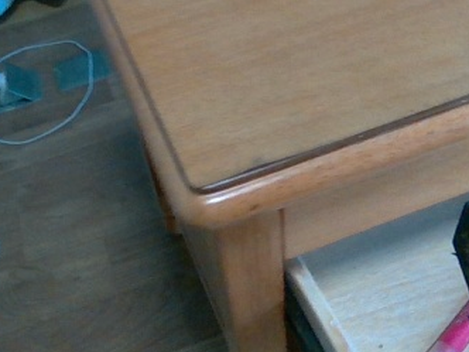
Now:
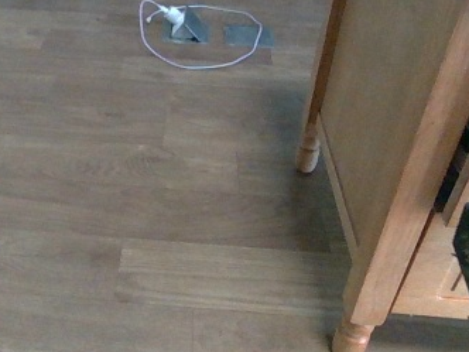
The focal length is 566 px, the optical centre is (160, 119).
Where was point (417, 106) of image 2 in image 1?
[226, 310]
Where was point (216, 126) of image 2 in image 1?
[75, 210]
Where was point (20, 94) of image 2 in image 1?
out of view
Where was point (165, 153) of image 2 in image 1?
[30, 271]
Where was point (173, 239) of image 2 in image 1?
out of view
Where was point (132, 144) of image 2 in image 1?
out of view
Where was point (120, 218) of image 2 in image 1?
out of view
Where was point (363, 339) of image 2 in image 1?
out of view
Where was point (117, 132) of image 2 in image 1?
out of view
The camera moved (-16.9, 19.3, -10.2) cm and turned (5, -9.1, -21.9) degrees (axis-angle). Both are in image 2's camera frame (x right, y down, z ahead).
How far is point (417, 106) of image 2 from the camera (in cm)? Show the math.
Same point in image 1: (226, 310)
Lens distortion: small
Corrected for the turn = (226, 310) rotated by (-5, 9.1, 21.9) degrees = (230, 400)
Shift in y = 400 - 106 = 294 px
Pixels from centre = 400 - 119 = 281 px
Depth = (focal length · move down - pixels from centre · move ahead) / shift = (566 · 19.3 - 281 · (-10.2)) / 294 = (10923.8 - (-2866.2)) / 294 = 13790 / 294 = 46.9 cm
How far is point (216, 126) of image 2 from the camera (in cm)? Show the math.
Same point in image 1: (75, 210)
Lens distortion: small
Corrected for the turn = (75, 210) rotated by (-5, 9.1, 21.9) degrees = (126, 237)
Shift in y = 237 - 126 = 111 px
Pixels from centre = 237 - 119 = 118 px
Depth = (focal length · move down - pixels from centre · move ahead) / shift = (566 · 19.3 - 118 · (-10.2)) / 111 = (10923.8 - (-1203.6)) / 111 = 12127.4 / 111 = 109.3 cm
